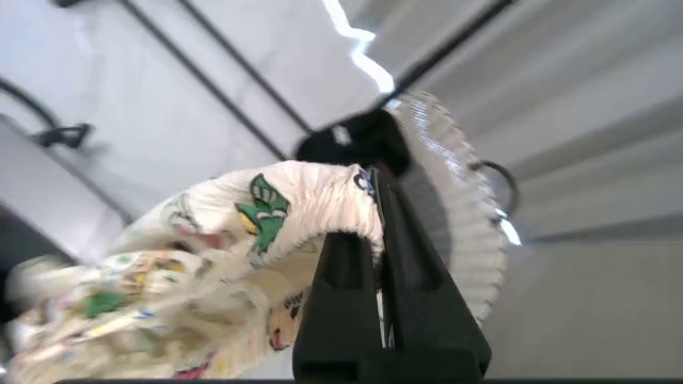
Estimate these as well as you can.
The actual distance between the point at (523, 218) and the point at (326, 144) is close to 107.5 cm.
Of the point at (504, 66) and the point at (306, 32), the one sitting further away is the point at (306, 32).
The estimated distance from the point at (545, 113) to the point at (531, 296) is 68.8 cm.
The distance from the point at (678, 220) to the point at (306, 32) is 135.0 cm.
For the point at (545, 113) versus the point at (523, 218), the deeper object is the point at (523, 218).
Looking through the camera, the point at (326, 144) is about 63.6 cm away.
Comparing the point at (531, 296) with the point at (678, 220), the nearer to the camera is the point at (678, 220).
